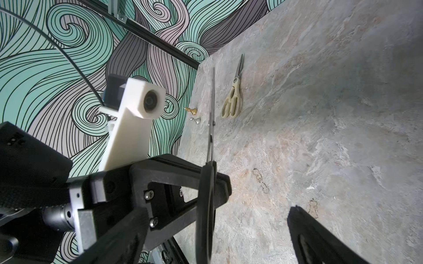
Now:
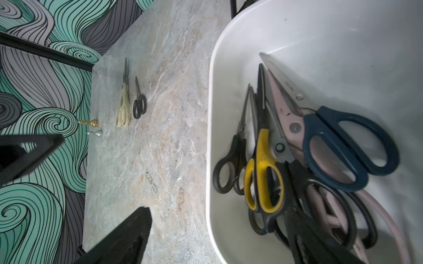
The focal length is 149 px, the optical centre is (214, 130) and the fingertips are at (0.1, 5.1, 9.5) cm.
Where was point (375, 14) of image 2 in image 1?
out of view
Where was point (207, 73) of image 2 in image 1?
[389, 64]
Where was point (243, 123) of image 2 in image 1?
out of view
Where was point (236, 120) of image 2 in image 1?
out of view
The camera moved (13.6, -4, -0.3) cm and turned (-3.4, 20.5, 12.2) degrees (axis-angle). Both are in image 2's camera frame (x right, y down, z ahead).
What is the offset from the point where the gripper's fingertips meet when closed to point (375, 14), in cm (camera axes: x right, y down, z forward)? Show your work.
Same point in image 1: out of view, so can't triangulate
Estimated depth ~ 12.5 cm
Right of the camera ~ 13.6 cm
Down from the camera ~ -9.1 cm
Offset = (right, down, depth) - fingertips = (13.6, -9.1, 12.5) - (0.1, 5.1, 9.5) = (13.5, -14.2, 3.0) cm
Would the fingertips close on that exact spot? no
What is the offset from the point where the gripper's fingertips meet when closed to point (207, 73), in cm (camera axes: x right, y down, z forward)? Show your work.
Same point in image 1: (389, 64)
Lens distortion: small
With the camera's turn undone = (389, 64) rotated by (3.4, -20.5, -12.2) degrees = (287, 49)
Disparity in x = 287 - 207 = 80 px
Pixels from centre = 287 - 214 = 73 px
Depth = (focal length * move right - pixels from centre * move ahead) / disparity = (149 * 13.6 - 73 * (-0.3)) / 80 = (2026.4 - (-21.9)) / 80 = 2048.3 / 80 = 25.6 cm
Right of the camera ~ -1.2 cm
Down from the camera ~ -9.1 cm
Offset = (right, down, depth) - fingertips = (-1.2, -9.1, 25.6) - (0.1, 5.1, 9.5) = (-1.3, -14.2, 16.1) cm
Would the fingertips close on that exact spot? no
